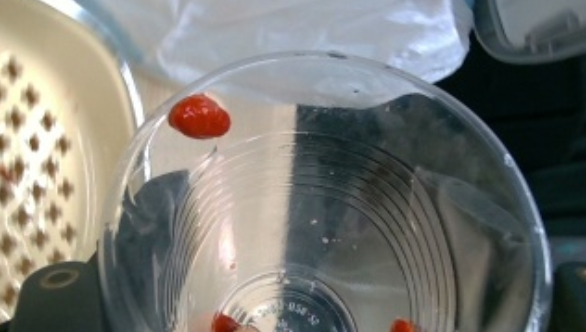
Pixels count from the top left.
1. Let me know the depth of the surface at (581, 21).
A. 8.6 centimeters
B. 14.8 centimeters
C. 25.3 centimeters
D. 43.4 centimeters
C
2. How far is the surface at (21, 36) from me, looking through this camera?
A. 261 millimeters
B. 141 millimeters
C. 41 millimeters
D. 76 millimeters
B
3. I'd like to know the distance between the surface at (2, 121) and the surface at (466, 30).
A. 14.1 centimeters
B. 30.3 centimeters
B
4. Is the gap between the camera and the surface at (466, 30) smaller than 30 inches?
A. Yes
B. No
A
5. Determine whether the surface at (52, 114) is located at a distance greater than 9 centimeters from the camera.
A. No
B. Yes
B
